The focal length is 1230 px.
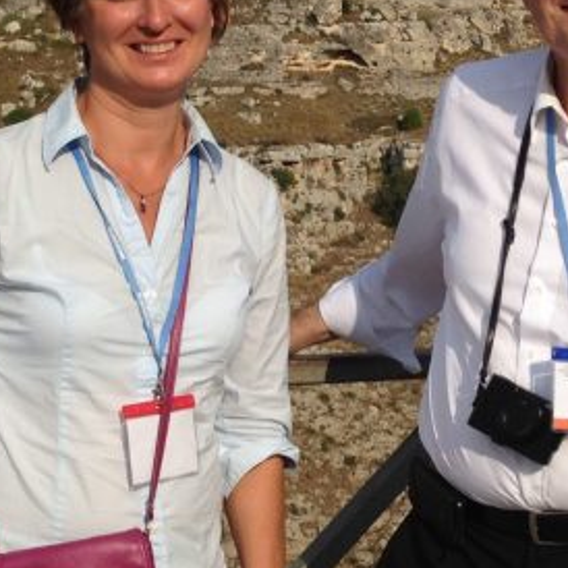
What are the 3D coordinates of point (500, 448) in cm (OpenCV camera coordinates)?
(34, 26, 190)

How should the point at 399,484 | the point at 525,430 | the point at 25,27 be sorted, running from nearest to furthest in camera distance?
the point at 525,430, the point at 399,484, the point at 25,27

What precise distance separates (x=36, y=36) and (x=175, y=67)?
3292cm

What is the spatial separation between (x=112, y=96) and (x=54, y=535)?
0.65m

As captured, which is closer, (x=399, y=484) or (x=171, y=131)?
(x=171, y=131)

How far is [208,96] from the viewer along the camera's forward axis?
31.1 m

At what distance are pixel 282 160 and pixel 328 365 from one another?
988 inches

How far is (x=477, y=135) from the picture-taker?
81.2 inches

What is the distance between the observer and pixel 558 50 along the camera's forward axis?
1928 millimetres

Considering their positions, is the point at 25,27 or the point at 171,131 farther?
the point at 25,27

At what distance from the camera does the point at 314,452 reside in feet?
62.7

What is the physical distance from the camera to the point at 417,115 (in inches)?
1240

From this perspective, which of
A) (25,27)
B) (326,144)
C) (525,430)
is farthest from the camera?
(25,27)

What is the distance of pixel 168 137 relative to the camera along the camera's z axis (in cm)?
192

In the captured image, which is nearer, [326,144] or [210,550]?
[210,550]

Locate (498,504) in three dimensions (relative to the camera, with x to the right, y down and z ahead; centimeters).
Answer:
(34, 35, 191)

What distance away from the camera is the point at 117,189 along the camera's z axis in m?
1.82

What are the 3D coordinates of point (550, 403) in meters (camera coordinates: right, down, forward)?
(0.40, 0.18, 1.82)

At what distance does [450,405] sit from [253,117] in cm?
2822

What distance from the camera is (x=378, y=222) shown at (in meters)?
27.3

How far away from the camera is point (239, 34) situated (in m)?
34.6

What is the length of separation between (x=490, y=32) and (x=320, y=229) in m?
13.8

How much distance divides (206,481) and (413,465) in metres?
0.41
